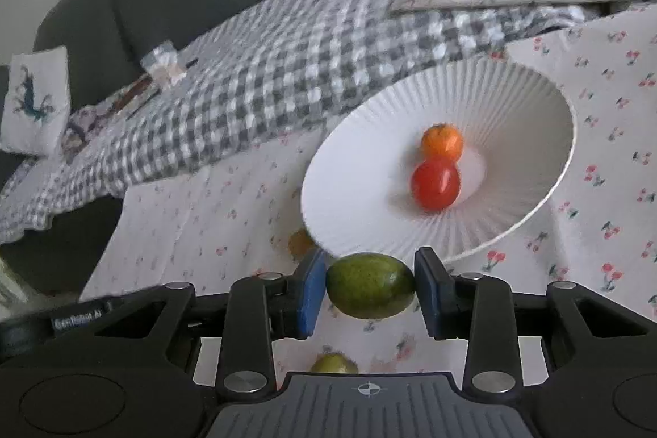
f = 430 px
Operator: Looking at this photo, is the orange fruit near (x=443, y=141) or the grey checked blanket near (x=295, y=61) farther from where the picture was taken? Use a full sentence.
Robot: Between the orange fruit near (x=443, y=141) and the grey checked blanket near (x=295, y=61), the greater distance from the camera belongs to the grey checked blanket.
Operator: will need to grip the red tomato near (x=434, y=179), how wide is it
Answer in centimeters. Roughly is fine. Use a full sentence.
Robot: For the red tomato near (x=434, y=179), the width is 4 centimeters.
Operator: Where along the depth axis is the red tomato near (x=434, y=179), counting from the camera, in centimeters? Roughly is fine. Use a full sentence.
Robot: From the lens, the red tomato near (x=434, y=179) is about 29 centimeters away.
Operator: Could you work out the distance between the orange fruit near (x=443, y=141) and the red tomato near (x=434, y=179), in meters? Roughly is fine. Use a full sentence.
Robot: Between the orange fruit near (x=443, y=141) and the red tomato near (x=434, y=179), the distance is 0.04 meters.
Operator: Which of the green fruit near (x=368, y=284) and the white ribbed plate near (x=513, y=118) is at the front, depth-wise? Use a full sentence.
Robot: Checking the green fruit near (x=368, y=284) against the white ribbed plate near (x=513, y=118), the one with less depth is the green fruit.
